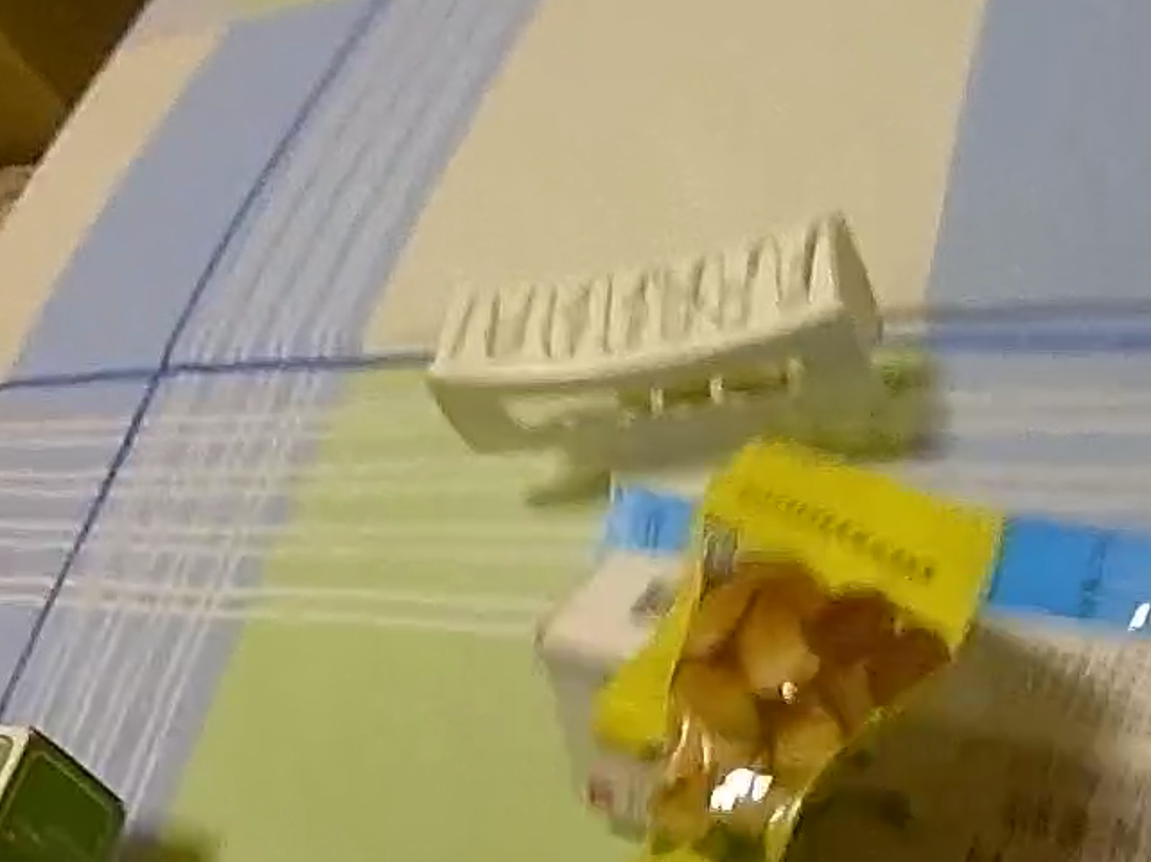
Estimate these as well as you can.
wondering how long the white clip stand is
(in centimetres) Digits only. 8.7
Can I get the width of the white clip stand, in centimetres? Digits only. 4.1
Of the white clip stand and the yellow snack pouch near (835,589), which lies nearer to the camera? yellow snack pouch
